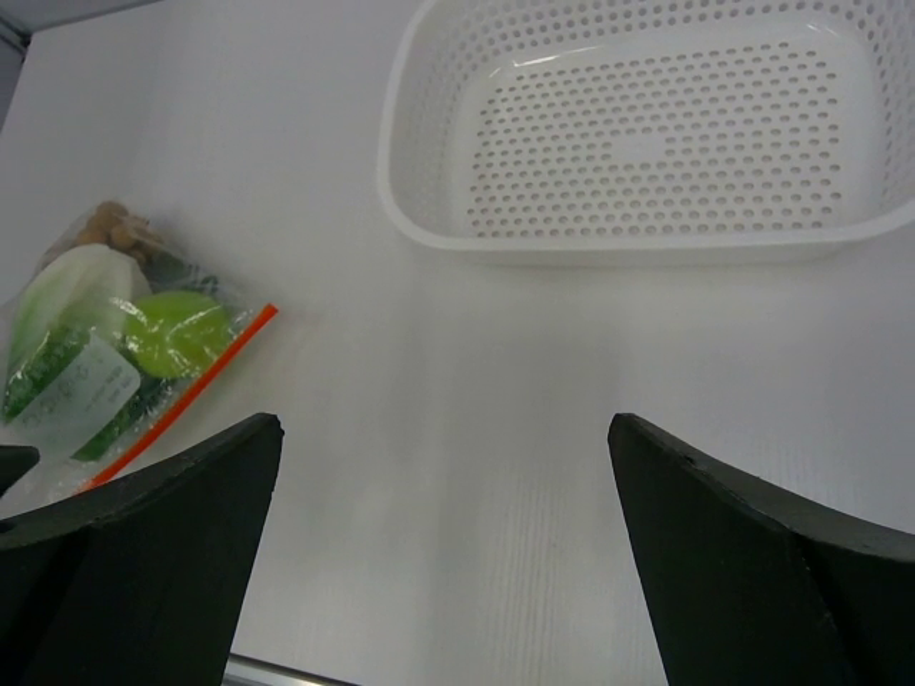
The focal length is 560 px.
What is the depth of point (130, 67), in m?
0.687
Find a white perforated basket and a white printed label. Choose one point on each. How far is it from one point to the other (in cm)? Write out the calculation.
White perforated basket: at (561, 132), depth: about 45.5 cm
White printed label: at (93, 389), depth: about 44.8 cm
Gap across the image: about 43.3 cm
Depth gap = 45.5 - 44.8 = 0.7 cm
Distance = sqrt(gap across the image^2 + depth gap^2) = sqrt(43.3^2 + 0.7^2) = 43.3 cm
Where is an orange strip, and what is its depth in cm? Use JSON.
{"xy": [268, 313], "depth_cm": 46.4}
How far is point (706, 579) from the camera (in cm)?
9.4
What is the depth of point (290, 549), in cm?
44.2
